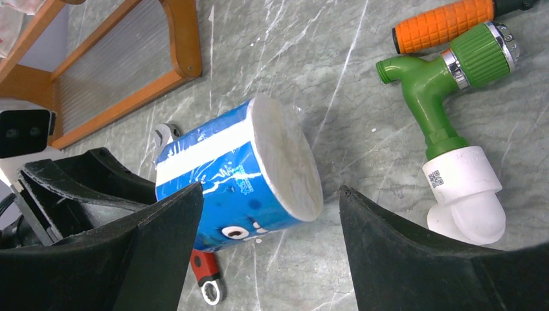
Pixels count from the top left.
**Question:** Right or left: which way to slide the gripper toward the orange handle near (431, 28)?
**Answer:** Right.

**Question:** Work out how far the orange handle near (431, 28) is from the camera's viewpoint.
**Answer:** 20.3 centimetres.

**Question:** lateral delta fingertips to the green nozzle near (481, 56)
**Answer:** Right by 13.4 centimetres.

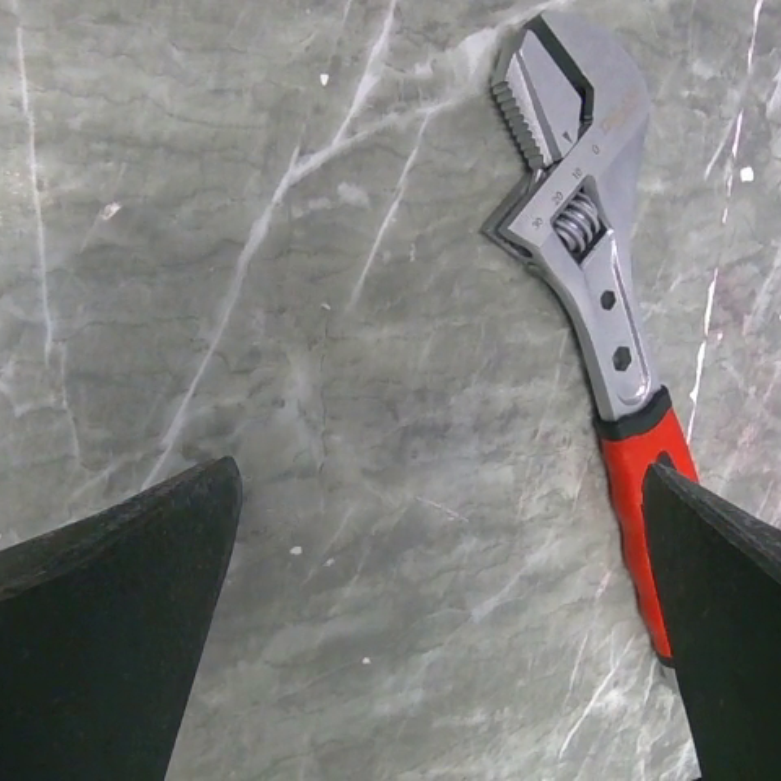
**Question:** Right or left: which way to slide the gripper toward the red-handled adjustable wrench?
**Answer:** Right.

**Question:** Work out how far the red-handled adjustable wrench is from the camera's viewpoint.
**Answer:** 20.0 centimetres.

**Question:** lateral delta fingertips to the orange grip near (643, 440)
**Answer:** Right by 6.5 centimetres.

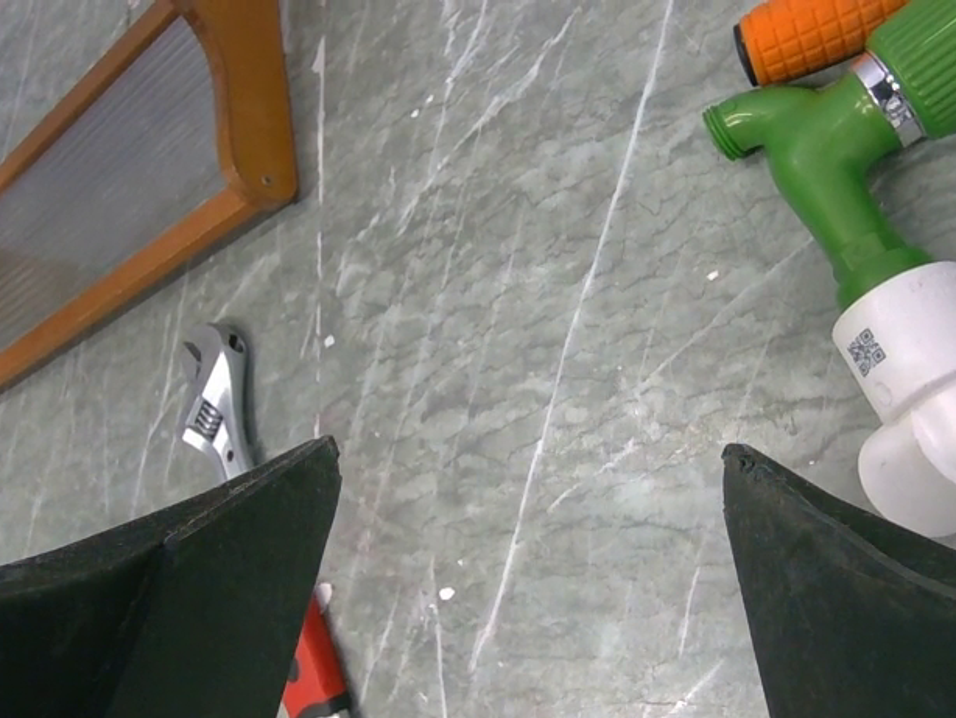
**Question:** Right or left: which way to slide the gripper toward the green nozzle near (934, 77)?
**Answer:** Right.

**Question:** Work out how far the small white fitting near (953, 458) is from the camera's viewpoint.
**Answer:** 16.0 centimetres.

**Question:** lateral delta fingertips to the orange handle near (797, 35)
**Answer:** Right by 8.3 centimetres.

